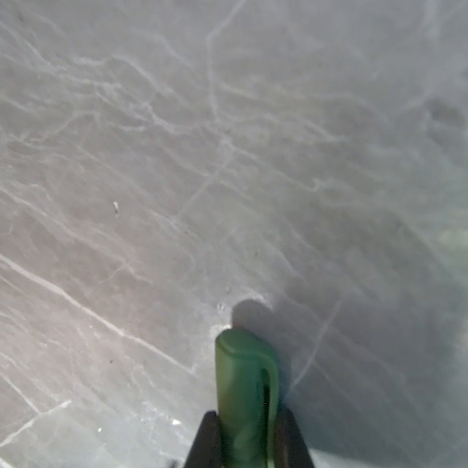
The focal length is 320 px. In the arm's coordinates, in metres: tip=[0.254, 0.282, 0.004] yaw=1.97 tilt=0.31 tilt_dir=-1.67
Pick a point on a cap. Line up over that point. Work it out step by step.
Cap: at (243, 376)
Going straight down, the gripper lands at: (252, 427)
Gap right in the image ≈ 0.000 m
Gap up in the image ≈ 0.023 m
Image right, in the arm's axes = (cos(yaw), sin(yaw)) = (cos(1.97), sin(1.97)) = (-0.389, 0.921)
Image up, in the arm's axes = (-sin(yaw), cos(yaw)) = (-0.921, -0.389)
Move = gap right · image right + gap up · image up = 0.000 · (-0.389, 0.921) + 0.023 · (-0.921, -0.389) = (-0.021, -0.009) m
New position = tip + move = (0.254, 0.282) + (-0.021, -0.009) = (0.233, 0.273) m
Length of the move = √((-0.021)² + (-0.009)²) = 0.023 m
Already lined up (within 0.02 m)? 0.023 ≥ 0.02, so no
